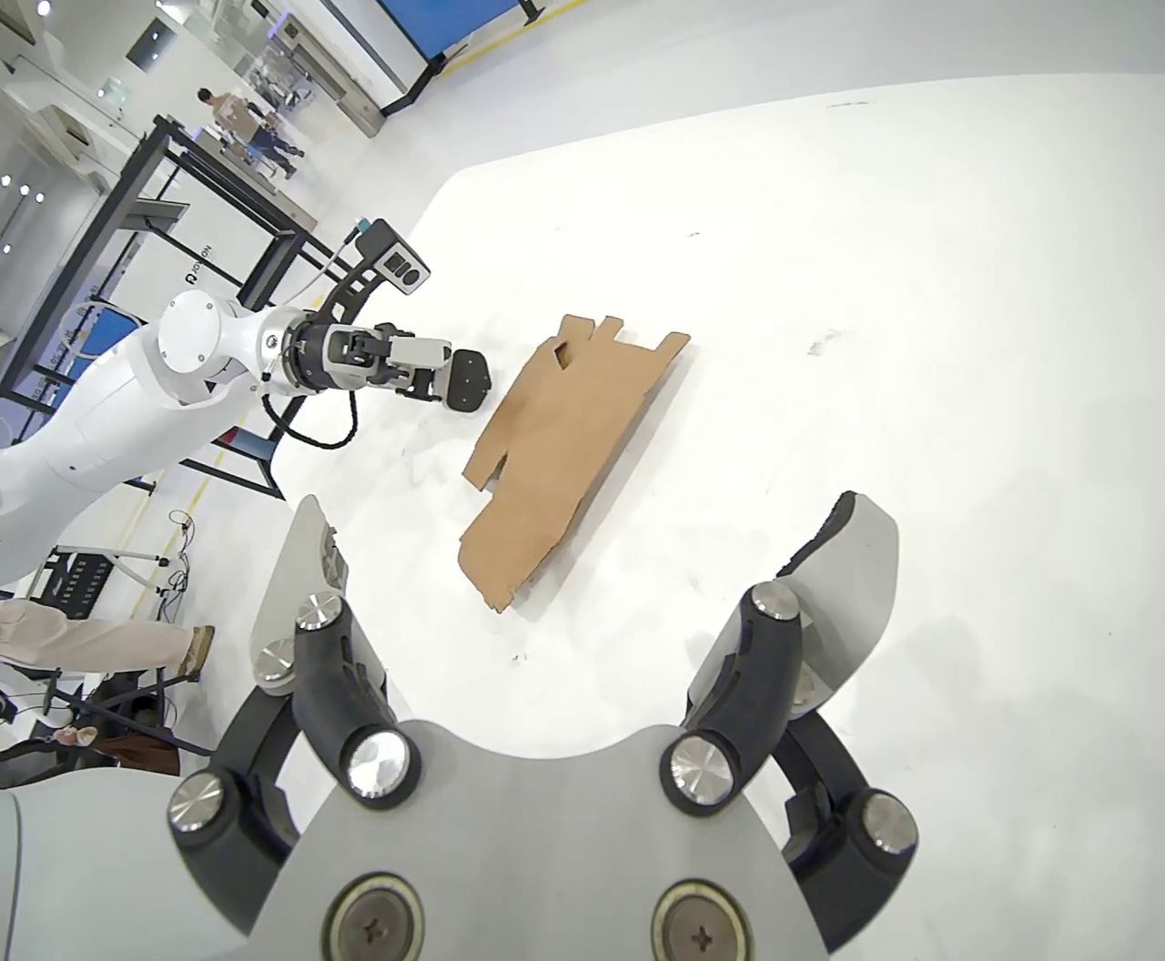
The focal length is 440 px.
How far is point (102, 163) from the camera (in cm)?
339.9
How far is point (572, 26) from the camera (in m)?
2.423
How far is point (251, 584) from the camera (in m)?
2.238
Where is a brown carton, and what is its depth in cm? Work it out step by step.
Location: (552, 435)
Edge pixels: (465, 574), (614, 340)
Size in pixels = sqrt((614 - 465)^2 + (574 - 340)^2) = 277 px
Real size: about 21.5 cm
Distance = focal length * real size / size in pixels = 440 * 21.5 / 277 = 34.2 cm
